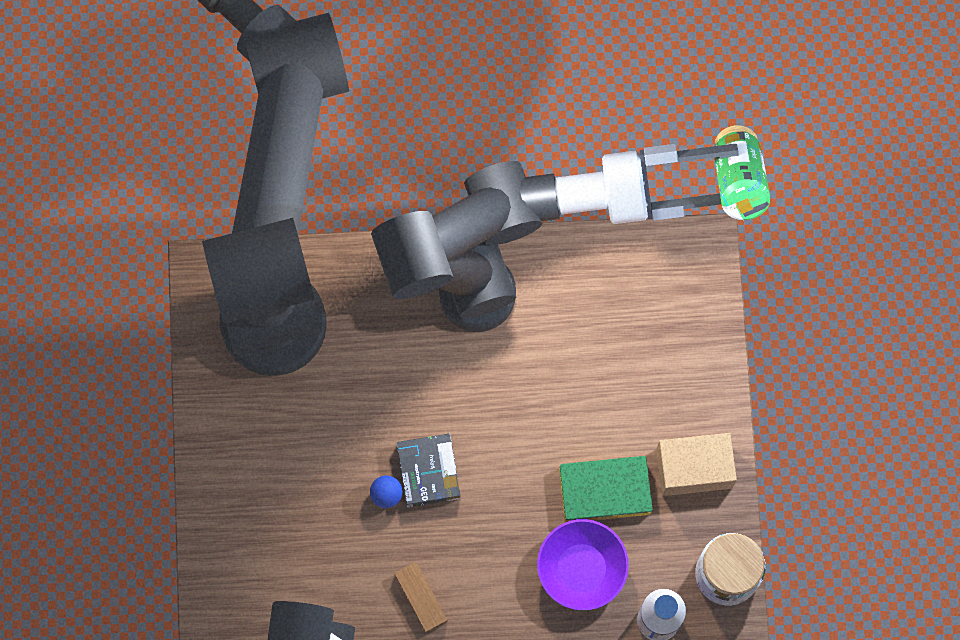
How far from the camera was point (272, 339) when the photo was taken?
11.641ft

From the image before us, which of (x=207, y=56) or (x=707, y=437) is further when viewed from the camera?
(x=207, y=56)

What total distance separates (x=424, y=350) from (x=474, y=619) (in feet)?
1.201

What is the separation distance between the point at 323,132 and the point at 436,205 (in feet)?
0.716

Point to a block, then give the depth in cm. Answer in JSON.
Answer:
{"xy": [420, 597], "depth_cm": 359.0}

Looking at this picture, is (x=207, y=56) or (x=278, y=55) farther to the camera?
(x=207, y=56)

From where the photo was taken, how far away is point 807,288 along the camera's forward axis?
4.365m

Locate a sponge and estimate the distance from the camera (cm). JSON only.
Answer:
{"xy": [605, 489], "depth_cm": 361.0}

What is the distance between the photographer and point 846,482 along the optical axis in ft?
14.088

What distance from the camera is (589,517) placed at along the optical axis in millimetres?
3602

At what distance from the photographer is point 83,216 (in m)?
4.385

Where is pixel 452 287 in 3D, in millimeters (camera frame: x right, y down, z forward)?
(-35, -41, 3480)

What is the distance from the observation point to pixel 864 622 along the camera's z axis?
4244 mm

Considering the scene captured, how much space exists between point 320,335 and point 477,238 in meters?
0.310

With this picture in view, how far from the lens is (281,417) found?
3.660m

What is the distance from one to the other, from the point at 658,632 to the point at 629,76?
1225 mm

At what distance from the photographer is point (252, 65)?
11.684ft

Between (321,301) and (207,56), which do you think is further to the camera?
(207,56)

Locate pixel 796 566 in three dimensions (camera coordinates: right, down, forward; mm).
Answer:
(489, 381, 4263)
